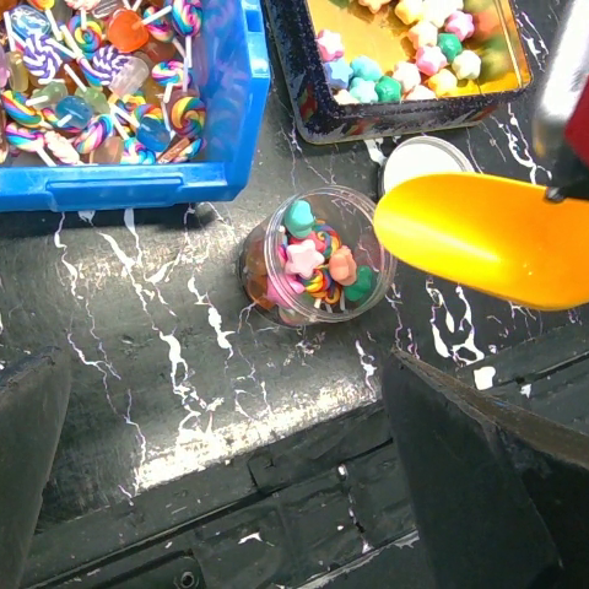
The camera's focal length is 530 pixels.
camera to the blue bin located at <228, 48> distance pls
Use m. Answer: 0.284 metres
Along the approach vector, what's the offset from the TCP to the yellow scoop located at <470, 226> in m? Answer: 0.130 metres
How far are the pincers' tips from the jar located at <297, 300> in m? Answer: 0.169 metres
Which way should the end effector shift to line up with the yellow scoop located at <470, 226>, left or right? Answer: right
